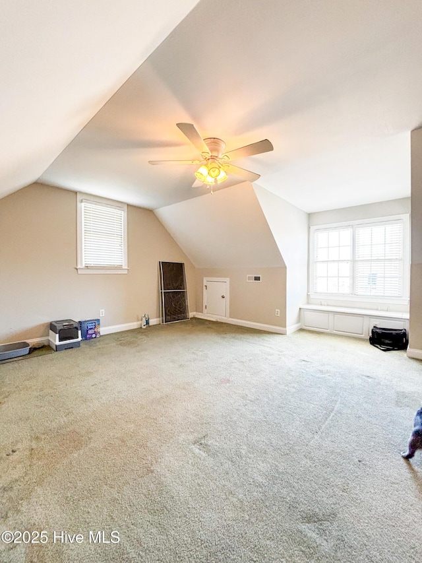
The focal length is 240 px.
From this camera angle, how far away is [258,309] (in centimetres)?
500

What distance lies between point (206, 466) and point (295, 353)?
2.45 meters

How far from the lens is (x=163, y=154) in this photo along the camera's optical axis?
2.80 meters

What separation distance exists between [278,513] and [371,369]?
2.45m

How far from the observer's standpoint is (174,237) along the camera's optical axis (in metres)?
5.68

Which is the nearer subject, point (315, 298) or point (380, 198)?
point (380, 198)

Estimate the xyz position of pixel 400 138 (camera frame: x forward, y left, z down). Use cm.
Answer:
(257, -206, -156)

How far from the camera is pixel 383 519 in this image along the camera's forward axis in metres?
1.16

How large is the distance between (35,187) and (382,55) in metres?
4.44

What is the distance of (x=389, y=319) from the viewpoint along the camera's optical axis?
13.3 ft

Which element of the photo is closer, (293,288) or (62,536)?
(62,536)

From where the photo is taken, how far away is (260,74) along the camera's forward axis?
5.49 ft

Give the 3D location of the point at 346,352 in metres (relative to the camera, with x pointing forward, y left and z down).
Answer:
(3.60, -2.06, 1.07)

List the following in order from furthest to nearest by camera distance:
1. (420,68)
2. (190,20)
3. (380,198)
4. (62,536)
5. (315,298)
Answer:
(315,298)
(380,198)
(420,68)
(190,20)
(62,536)

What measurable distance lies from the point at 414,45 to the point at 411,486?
2.67 m

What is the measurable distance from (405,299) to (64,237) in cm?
608

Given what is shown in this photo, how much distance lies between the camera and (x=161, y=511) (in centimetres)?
119

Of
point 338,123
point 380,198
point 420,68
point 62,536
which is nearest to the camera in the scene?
point 62,536

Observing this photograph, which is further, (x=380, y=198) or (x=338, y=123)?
(x=380, y=198)

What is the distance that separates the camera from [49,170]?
3.24 metres

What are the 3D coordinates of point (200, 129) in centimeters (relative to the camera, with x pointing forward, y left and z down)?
(229, 10, -147)

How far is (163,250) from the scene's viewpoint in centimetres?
551

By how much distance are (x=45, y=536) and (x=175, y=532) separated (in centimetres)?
59
